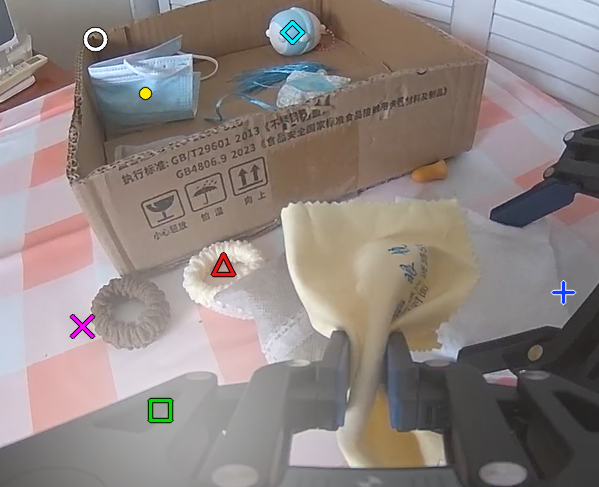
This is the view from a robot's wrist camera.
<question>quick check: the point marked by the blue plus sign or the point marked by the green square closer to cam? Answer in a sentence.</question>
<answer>That would be the point marked by the green square.</answer>
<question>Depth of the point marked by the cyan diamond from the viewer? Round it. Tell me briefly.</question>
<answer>38 centimeters or so.</answer>
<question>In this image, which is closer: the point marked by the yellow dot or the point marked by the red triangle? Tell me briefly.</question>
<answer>The point marked by the red triangle, I think.</answer>
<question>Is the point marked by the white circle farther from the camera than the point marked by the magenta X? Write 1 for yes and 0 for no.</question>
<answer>1</answer>
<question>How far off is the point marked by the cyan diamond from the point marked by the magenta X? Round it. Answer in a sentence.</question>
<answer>They're about 30 centimeters apart.</answer>
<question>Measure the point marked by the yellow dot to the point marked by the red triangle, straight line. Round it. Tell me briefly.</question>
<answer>15 centimeters</answer>
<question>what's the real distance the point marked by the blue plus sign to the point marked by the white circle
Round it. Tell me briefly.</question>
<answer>Approximately 43 centimeters.</answer>
